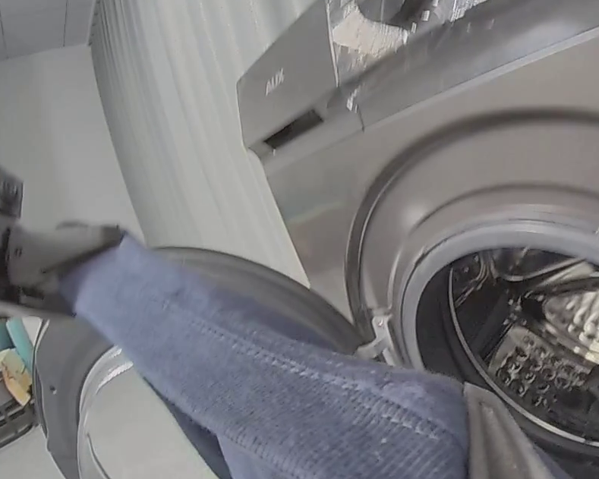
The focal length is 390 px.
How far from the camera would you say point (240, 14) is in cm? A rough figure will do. 130 centimeters
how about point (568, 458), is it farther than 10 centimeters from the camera yes
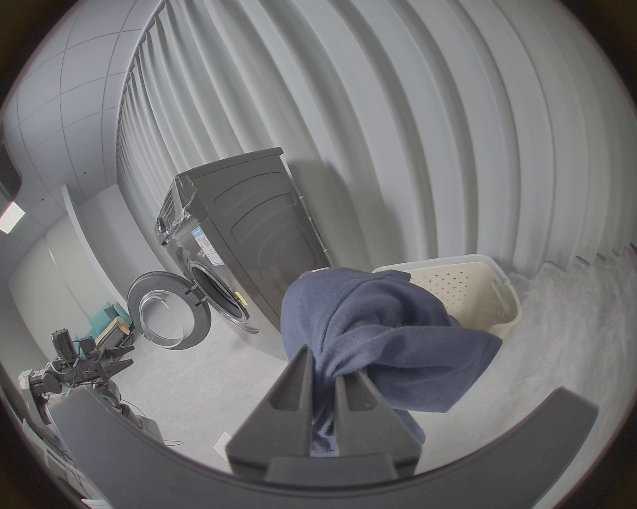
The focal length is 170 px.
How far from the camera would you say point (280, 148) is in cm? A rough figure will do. 57 centimeters
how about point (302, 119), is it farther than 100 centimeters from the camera no
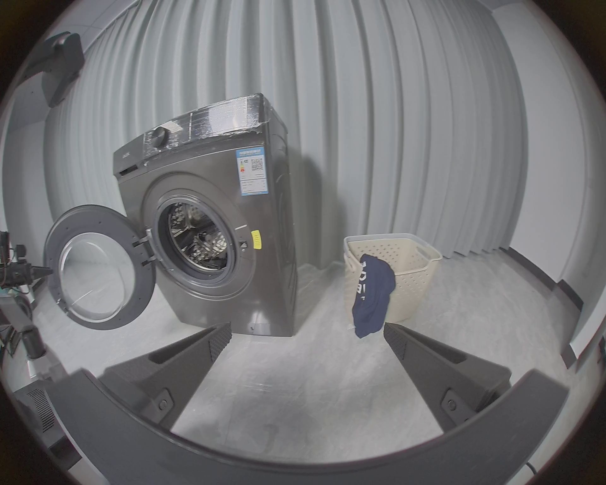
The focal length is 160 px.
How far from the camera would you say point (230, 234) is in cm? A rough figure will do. 44 centimeters
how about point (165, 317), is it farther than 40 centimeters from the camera yes
